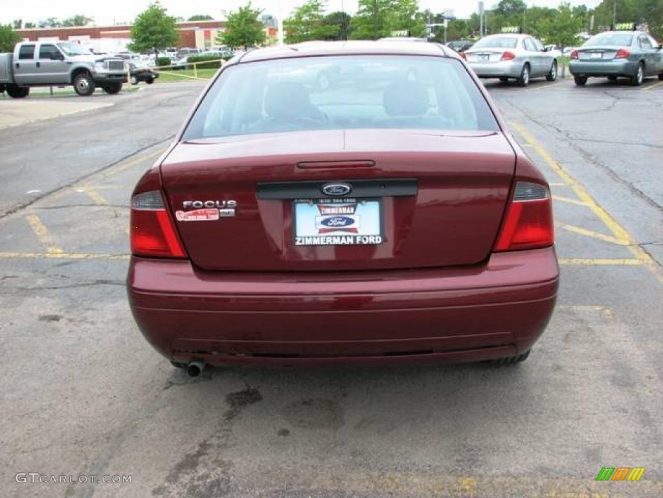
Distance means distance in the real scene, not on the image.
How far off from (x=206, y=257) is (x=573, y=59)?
20157 mm

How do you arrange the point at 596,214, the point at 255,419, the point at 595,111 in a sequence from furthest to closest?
1. the point at 595,111
2. the point at 596,214
3. the point at 255,419

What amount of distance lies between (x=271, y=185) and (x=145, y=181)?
0.58 metres

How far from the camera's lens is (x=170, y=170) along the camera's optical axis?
2.96 metres

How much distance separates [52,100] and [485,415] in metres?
23.9

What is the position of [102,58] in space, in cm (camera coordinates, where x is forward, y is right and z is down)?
(2600, -849, -707)

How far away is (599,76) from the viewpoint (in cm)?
2050

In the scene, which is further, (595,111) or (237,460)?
(595,111)

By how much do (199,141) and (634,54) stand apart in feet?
65.7

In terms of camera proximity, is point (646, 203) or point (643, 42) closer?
point (646, 203)

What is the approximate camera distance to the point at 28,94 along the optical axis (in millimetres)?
27281

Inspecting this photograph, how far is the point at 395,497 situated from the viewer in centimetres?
270

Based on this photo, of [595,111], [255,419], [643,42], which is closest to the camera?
[255,419]

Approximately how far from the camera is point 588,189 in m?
7.89

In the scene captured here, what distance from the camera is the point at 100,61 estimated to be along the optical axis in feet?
84.1

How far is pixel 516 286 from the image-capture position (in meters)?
2.84

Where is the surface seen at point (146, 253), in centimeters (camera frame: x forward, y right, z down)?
(303, -80, 2)

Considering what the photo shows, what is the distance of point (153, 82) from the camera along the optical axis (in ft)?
113

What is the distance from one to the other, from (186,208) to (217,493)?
115 centimetres

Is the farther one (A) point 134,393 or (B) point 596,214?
(B) point 596,214

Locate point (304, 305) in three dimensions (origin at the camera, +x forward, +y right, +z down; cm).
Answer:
(280, -11, 23)

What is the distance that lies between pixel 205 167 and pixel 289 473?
4.26 feet

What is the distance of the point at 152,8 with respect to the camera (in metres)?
63.9
